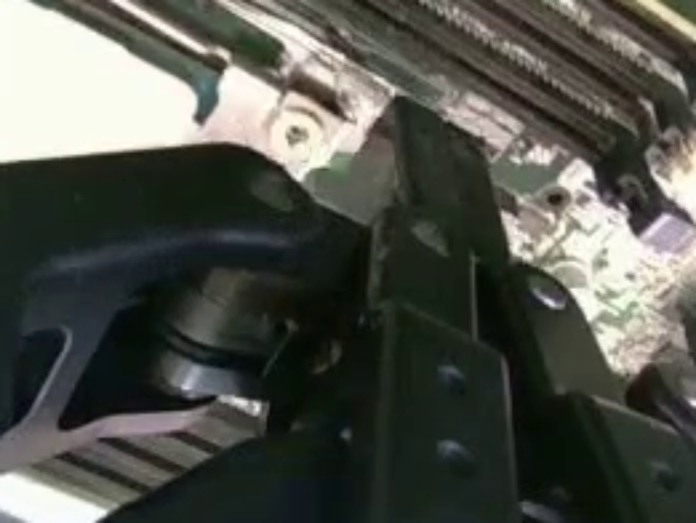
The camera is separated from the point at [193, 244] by 10.0 cm.
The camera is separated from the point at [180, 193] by 10.3 cm.
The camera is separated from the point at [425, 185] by 13.5 cm.
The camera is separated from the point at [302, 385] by 11.1 cm.
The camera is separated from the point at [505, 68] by 16.2 cm.
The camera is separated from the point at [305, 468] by 8.4 cm.
